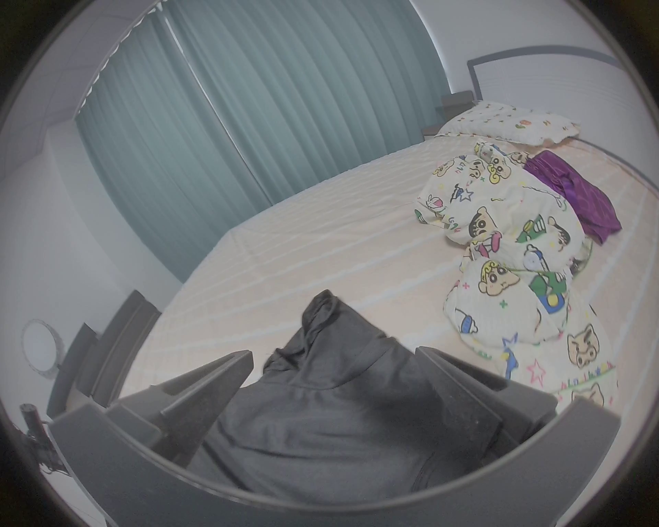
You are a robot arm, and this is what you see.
Q: Say how far pixel (439, 237) is from pixel (380, 380). Use cm.
A: 24.2
Q: Is the gap between the camera and pixel (452, 237) smaller than 30 cm? Answer yes or no.
A: yes
Q: Camera-wise, pixel (463, 149) or pixel (380, 380), which is closer?
A: pixel (380, 380)
Q: In this photo, does pixel (457, 354) lie less than 7 cm from the point the shot was taken from? Answer yes or no.
A: no
Q: Is pixel (357, 113) set back farther from the camera than pixel (439, 237)? Answer yes or no.
A: yes
Q: What is the depth value of pixel (361, 191) in cm?
A: 59.4
